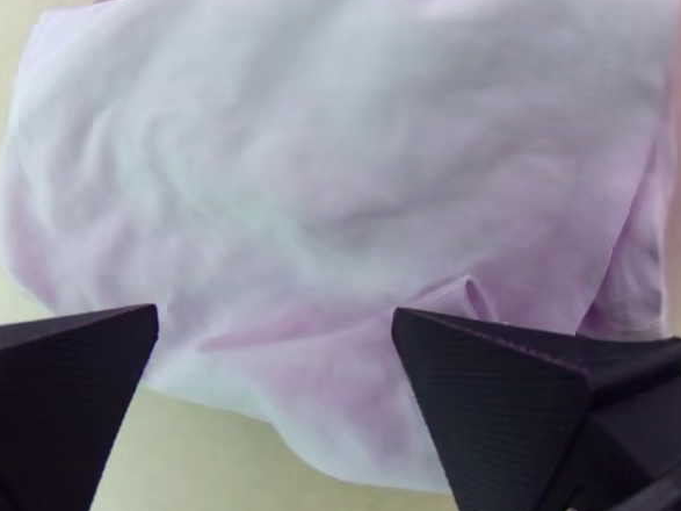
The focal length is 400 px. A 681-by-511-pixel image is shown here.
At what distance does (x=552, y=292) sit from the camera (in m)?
0.113

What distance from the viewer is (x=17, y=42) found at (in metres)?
0.204

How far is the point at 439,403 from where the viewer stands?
0.305ft

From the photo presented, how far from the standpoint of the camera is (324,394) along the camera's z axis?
129mm

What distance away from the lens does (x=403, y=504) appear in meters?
0.164

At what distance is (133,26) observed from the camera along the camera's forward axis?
10.6cm

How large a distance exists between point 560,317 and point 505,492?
0.218 ft

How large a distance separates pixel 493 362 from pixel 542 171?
65 mm

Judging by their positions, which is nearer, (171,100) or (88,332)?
(88,332)

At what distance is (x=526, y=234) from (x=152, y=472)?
0.244m

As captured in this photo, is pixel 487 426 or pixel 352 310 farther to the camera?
pixel 352 310

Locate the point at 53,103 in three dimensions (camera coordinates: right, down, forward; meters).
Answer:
(-0.112, -0.059, 0.119)

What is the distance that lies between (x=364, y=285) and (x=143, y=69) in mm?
105

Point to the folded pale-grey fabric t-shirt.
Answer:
(370,124)

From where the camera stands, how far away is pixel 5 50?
21.1 centimetres

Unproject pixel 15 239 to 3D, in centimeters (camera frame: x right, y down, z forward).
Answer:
(-15.1, -0.3, 14.2)

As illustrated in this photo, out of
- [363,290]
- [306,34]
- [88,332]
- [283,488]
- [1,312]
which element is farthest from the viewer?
[1,312]

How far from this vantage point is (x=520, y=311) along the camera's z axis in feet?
0.376
